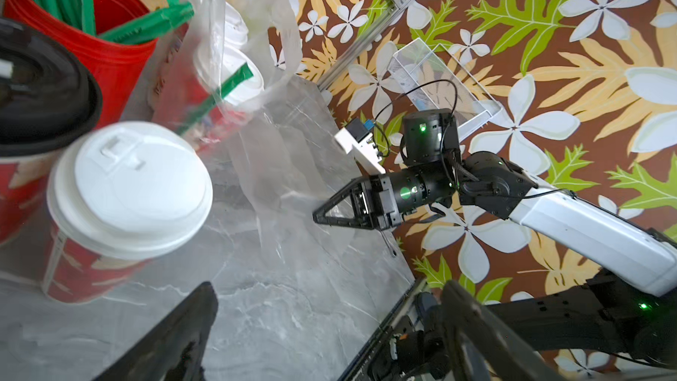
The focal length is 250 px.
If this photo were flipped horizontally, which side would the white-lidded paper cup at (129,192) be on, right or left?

right

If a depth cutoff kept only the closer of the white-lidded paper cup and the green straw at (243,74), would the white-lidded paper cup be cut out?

no

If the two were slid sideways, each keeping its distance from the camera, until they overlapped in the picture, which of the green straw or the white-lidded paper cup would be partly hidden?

the green straw

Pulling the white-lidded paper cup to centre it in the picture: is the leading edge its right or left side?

right

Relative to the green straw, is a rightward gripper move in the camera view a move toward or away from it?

away from

